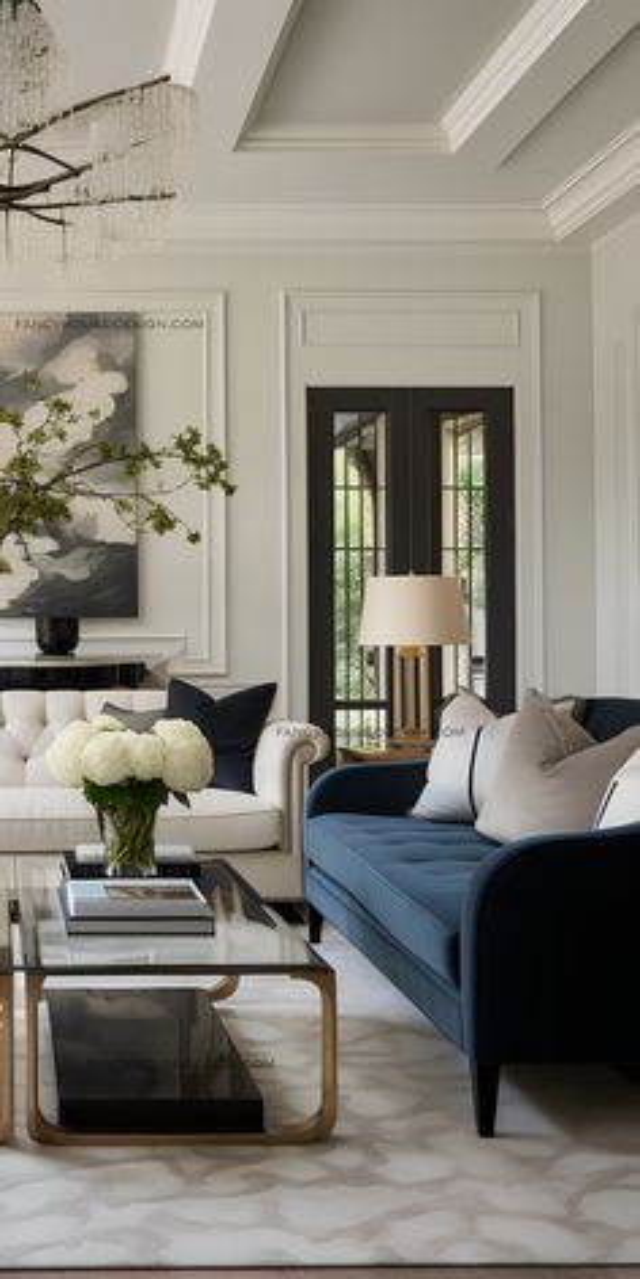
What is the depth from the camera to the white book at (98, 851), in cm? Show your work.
Opposite edges: (74, 853), (194, 851)
Physical span across the line of sight ≈ 31.0 cm
Span in the image = sqrt((194 - 74)^2 + (853 - 851)^2) = 120 px
Focal length ≈ 1860 px
Depth = focal length * physical span / span in the image = 1860 * 31.0 / 120 = 480.5 cm
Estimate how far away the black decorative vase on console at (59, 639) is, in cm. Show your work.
Opposite edges: (36, 637), (79, 637)
Physical span across the line of sight ≈ 18.9 cm
Span in the image = 79 - 36 = 43 px
Depth = focal length * physical span / span in the image = 1860 * 18.9 / 43 = 817.5 cm
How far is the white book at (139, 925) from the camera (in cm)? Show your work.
Opposite edges: (64, 926), (213, 926)
Physical span across the line of sight ≈ 32.2 cm
Span in the image = 213 - 64 = 149 px
Depth = focal length * physical span / span in the image = 1860 * 32.2 / 149 = 402.0 cm
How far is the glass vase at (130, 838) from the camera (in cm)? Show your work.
Opposite edges: (128, 800), (128, 877)
Physical span across the line of sight ≈ 18.8 cm
Span in the image = 877 - 800 = 77 px
Depth = focal length * physical span / span in the image = 1860 * 18.8 / 77 = 454.1 cm
